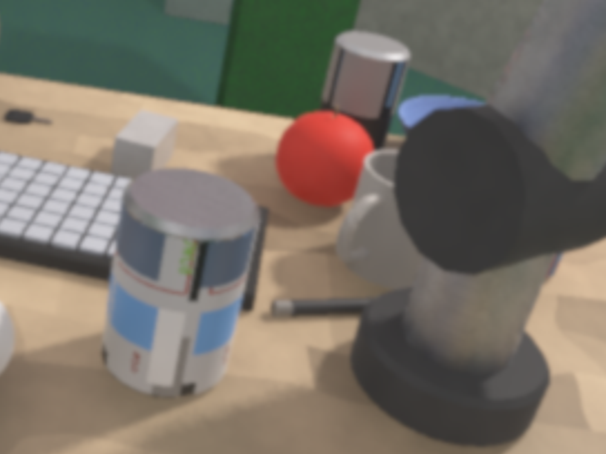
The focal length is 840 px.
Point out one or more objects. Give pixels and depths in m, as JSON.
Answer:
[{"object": "can", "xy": [177, 281], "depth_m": 0.425}]

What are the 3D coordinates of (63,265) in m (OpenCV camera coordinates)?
(-0.157, 0.026, 0.543)

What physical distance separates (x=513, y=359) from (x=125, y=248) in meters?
0.240

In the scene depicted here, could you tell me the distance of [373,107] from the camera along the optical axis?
73.6 cm

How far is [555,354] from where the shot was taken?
59.6 cm

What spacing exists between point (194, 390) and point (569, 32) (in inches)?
10.42

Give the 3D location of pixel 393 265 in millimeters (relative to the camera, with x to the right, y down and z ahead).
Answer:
(64, 27, 615)

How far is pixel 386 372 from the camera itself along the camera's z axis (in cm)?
48.7

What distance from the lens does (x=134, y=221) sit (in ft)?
1.378

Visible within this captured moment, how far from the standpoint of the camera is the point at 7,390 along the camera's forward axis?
0.443 meters

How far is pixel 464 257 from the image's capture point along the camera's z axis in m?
0.443

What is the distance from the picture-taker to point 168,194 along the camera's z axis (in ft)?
1.439

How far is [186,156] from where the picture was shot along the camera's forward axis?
2.438 feet
